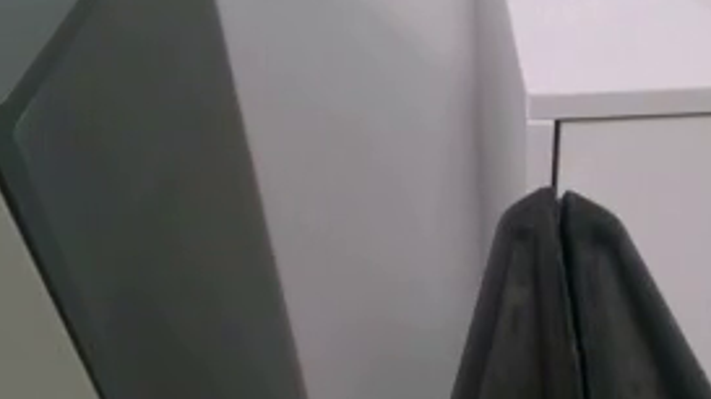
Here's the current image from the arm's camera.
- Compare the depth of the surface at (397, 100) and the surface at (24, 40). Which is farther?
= surface at (397, 100)
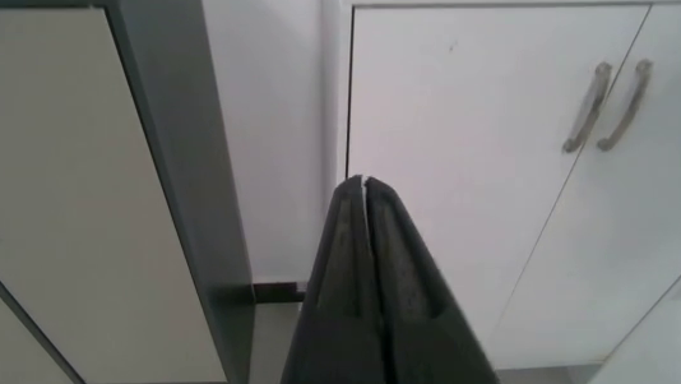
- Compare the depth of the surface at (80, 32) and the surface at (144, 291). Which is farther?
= surface at (144, 291)
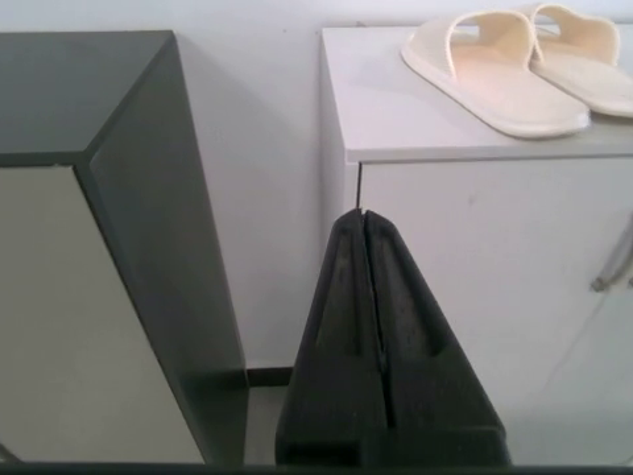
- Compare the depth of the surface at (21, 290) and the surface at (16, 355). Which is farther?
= surface at (16, 355)
